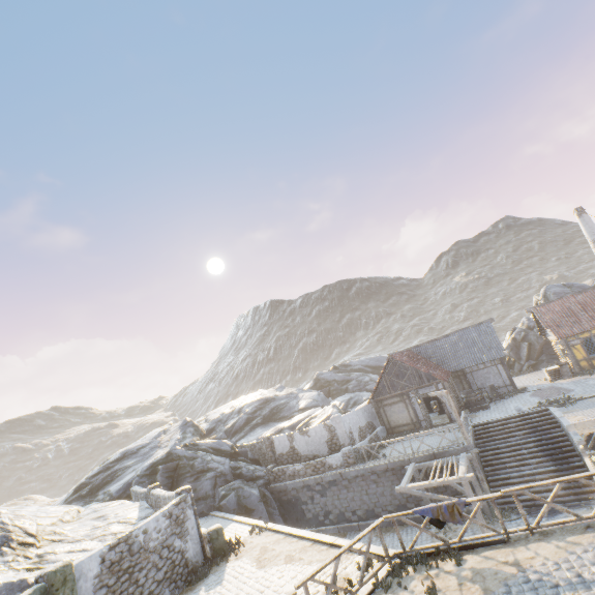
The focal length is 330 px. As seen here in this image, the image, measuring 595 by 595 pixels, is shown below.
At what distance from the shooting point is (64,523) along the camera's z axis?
64.7 feet

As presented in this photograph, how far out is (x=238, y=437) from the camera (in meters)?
32.1

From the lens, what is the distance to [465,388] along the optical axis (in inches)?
1116

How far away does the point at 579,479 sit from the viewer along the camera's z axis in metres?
8.89

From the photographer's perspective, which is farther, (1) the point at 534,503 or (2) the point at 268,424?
(2) the point at 268,424

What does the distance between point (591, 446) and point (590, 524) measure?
9.26m

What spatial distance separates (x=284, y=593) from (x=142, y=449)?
80.2ft

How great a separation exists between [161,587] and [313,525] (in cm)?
1222

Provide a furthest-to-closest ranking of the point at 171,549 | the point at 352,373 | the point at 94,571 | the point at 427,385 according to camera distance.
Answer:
the point at 352,373
the point at 427,385
the point at 171,549
the point at 94,571

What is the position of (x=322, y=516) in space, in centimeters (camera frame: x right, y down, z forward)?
(159, 1437, 2116)

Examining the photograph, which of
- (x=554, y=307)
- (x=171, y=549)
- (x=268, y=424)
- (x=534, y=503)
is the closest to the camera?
(x=171, y=549)

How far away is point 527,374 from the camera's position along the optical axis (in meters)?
32.9

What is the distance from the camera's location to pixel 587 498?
15.4 metres

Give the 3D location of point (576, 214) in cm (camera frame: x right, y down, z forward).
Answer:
(2301, -665, 2793)

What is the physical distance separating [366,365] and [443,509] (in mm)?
37662

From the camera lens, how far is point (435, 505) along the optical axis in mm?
9790

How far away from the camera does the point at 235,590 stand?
1113cm

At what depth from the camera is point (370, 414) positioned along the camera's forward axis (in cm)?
2614

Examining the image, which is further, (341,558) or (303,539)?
(303,539)

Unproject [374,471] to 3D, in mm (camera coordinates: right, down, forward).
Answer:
(4663, 10762, 20077)

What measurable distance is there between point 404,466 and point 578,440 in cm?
863

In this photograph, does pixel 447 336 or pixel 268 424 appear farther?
pixel 268 424

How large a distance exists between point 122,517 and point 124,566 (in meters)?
8.19
